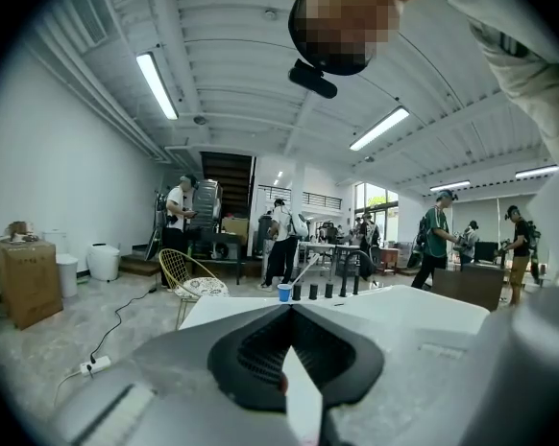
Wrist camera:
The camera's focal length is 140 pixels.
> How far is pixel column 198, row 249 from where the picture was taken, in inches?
106.9 inches.
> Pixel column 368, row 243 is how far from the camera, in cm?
273.3 centimetres.
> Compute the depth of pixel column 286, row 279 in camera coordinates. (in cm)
225.0 centimetres.
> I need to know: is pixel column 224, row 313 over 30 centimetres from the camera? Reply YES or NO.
YES.
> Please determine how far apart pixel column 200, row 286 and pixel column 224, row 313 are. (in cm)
56.3 centimetres.
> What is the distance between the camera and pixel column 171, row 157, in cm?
302.1 centimetres.
